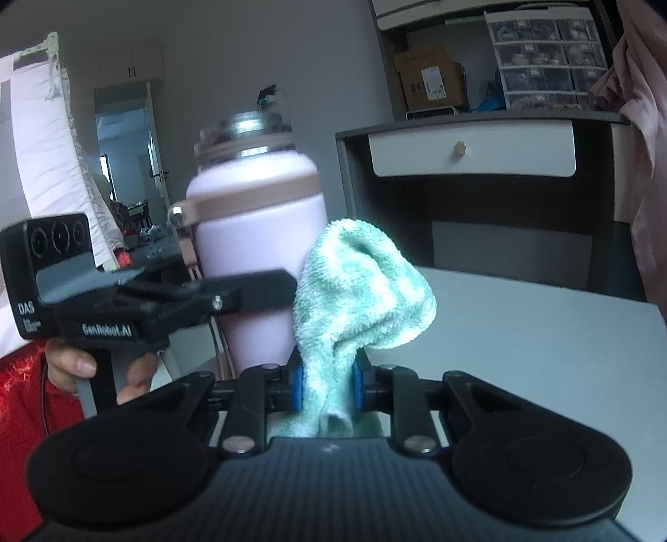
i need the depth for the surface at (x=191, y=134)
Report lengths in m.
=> 2.44 metres
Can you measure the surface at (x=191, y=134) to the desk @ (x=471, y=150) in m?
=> 2.64 metres
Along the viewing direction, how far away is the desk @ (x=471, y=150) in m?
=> 0.63 metres
